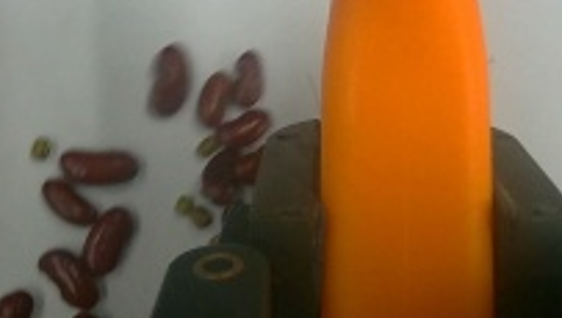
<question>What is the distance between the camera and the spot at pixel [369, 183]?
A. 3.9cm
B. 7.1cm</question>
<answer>B</answer>
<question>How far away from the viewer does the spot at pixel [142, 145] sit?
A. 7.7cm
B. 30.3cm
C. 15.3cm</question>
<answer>C</answer>
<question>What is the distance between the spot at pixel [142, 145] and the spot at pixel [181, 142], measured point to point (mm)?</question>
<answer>9mm</answer>
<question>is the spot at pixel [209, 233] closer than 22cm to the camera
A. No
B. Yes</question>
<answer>B</answer>
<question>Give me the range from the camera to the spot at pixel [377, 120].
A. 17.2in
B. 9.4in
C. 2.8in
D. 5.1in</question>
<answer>C</answer>
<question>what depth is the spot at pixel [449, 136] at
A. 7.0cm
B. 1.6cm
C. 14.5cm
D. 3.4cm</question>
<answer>A</answer>
